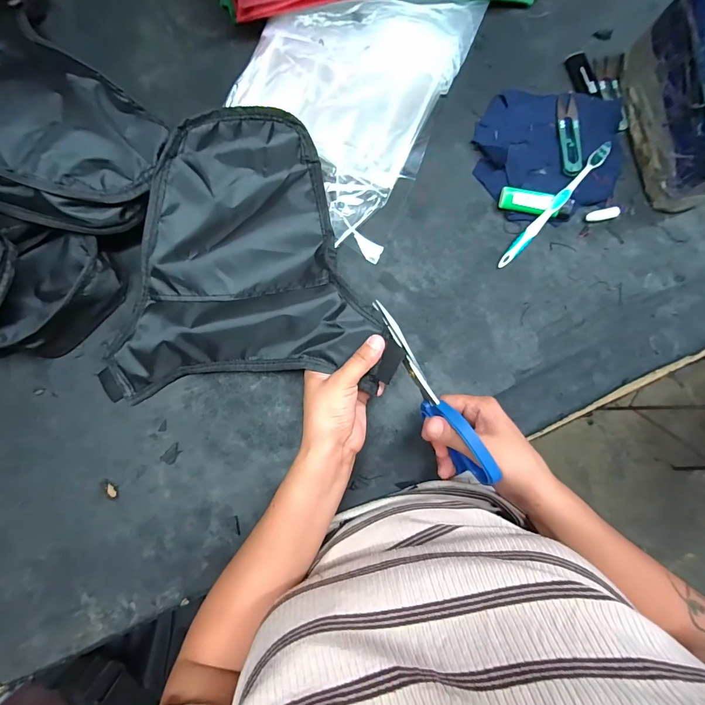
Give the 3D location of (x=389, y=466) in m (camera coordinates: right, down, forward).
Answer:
(0.040, 0.124, 0.381)

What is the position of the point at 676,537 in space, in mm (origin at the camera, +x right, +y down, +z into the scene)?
(1079, 615, 1172)

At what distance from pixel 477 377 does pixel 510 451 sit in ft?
0.395

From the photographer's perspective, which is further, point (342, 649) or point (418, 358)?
point (418, 358)

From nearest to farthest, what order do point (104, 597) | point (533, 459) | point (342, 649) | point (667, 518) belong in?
point (342, 649), point (533, 459), point (104, 597), point (667, 518)

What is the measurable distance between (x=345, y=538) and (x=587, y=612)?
6.86 inches

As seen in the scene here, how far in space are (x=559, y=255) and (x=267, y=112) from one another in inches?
14.10

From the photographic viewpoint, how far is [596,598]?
0.192m

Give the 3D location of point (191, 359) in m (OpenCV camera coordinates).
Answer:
(-0.167, 0.007, 0.365)

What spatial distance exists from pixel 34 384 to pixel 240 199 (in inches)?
11.80

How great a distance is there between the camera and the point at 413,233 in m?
0.412

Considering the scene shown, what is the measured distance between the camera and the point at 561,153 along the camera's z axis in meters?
0.413

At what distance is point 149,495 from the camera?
14.54 inches

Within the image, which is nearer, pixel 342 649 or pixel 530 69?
pixel 342 649

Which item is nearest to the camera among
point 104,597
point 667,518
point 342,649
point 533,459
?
point 342,649

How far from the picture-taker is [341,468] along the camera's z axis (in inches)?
11.80

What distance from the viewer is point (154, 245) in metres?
0.359

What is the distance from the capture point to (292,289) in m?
0.349

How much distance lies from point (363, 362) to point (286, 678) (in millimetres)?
209

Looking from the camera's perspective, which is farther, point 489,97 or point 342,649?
point 489,97

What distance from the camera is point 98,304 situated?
0.371m

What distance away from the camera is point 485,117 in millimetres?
427

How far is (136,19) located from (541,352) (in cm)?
63.1
